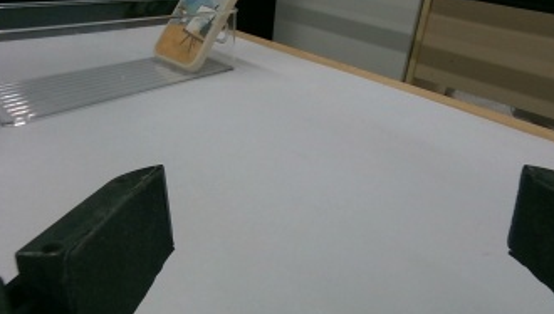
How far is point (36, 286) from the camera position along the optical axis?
60 millimetres

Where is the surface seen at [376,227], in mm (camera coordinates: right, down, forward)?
(64, 45, 228)

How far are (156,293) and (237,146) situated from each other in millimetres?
147

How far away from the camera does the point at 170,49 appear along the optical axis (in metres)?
0.433

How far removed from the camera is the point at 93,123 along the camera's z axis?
12.97 inches

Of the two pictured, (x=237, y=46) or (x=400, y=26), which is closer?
(x=237, y=46)

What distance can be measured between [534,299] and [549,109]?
1329mm

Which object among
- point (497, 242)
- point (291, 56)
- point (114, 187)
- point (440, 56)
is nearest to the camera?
point (114, 187)

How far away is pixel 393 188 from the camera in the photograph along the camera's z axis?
26.6 cm

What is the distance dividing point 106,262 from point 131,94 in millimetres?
348

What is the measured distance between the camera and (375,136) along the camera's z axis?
33.5 centimetres

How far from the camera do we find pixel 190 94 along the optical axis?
1.296ft

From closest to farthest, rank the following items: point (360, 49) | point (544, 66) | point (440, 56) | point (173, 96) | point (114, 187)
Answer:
point (114, 187)
point (173, 96)
point (544, 66)
point (440, 56)
point (360, 49)

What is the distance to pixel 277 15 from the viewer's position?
177.4 cm

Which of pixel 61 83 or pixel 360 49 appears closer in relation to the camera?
pixel 61 83

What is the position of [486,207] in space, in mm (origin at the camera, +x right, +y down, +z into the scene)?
(151, 36, 251)

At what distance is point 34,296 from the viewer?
0.199 ft

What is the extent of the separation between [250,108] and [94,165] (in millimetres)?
156

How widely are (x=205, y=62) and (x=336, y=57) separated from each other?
1.290 m

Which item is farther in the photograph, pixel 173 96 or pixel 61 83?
pixel 173 96

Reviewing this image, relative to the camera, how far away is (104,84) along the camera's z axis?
0.375m

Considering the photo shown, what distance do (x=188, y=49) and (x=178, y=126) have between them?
0.470 feet

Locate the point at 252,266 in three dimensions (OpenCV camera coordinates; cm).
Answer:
(-1.3, 5.9, 19.9)
